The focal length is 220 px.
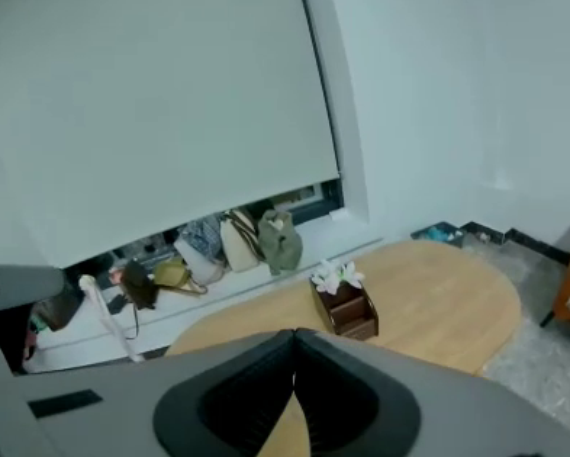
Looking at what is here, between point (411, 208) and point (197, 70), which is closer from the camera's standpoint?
point (197, 70)

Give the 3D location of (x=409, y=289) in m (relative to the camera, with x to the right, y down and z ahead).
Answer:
(0.341, 0.171, 0.540)

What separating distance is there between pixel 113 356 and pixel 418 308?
4.550ft

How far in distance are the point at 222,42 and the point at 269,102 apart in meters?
0.34

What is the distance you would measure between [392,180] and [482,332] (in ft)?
2.56

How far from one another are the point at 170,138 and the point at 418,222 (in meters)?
1.32

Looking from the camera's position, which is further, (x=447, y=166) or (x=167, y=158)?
(x=447, y=166)

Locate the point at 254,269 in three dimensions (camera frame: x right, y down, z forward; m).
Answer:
(-0.136, 0.181, 0.966)

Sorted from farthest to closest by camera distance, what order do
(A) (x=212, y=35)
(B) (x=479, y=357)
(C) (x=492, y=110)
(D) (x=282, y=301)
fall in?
(C) (x=492, y=110) → (A) (x=212, y=35) → (D) (x=282, y=301) → (B) (x=479, y=357)

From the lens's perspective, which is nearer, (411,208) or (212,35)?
(212,35)

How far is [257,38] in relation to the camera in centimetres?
79.4

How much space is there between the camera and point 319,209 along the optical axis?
51.27 inches

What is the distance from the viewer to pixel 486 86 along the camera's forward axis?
2.911ft

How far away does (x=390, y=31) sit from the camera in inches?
27.81

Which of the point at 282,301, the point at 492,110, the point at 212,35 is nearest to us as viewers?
the point at 282,301

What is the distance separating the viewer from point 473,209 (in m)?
1.19

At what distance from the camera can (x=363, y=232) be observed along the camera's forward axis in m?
1.04

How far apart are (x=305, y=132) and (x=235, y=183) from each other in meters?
0.42

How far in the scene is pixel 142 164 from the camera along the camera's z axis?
875 millimetres

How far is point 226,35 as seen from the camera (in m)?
0.76

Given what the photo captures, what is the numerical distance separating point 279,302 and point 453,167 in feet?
3.92

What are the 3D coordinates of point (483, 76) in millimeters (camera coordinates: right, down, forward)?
(1204, -928, 859)

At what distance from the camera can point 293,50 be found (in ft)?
2.78
